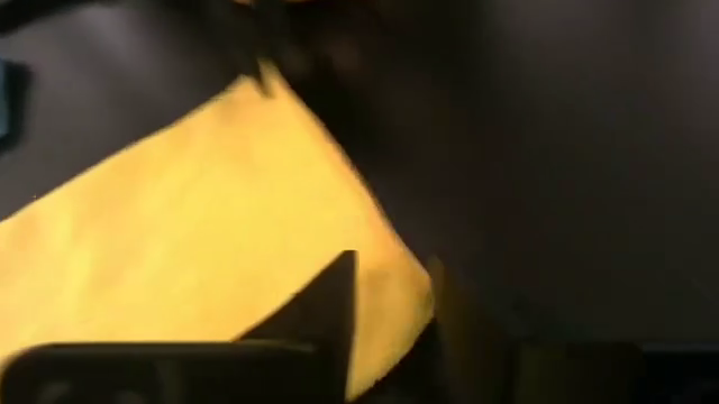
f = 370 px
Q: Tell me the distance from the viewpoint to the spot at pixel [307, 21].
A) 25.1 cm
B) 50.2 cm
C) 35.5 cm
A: A
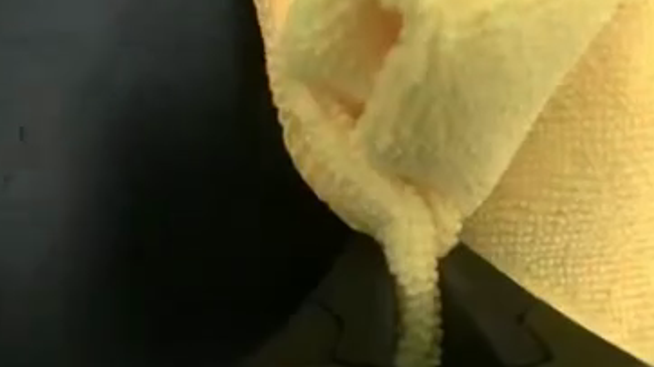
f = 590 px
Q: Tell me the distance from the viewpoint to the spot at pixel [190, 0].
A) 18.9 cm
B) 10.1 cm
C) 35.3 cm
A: B
